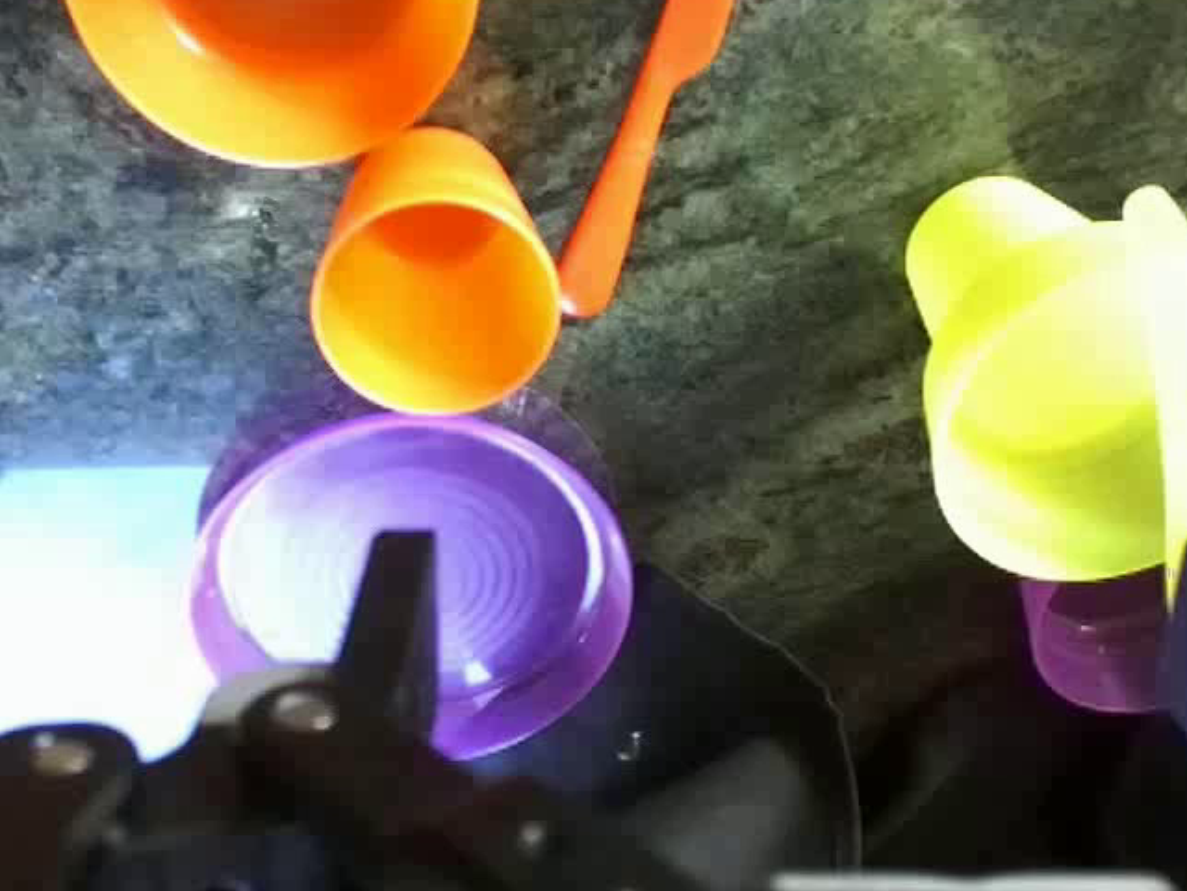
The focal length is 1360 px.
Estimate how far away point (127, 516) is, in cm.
55.5
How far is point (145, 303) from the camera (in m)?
0.50
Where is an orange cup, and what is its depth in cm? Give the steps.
Location: (436, 320)
Opposite edges: (360, 166), (492, 403)
Size in pixels = √((492 − 360)² + (403 − 166)²) = 271 px
Real size ≈ 8.8 cm
Depth = focal length × real size ÷ size in pixels = 1360 × 8.8 ÷ 271 = 44.2 cm
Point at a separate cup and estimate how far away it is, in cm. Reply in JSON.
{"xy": [1097, 622], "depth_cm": 59.5}
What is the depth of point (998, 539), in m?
0.44
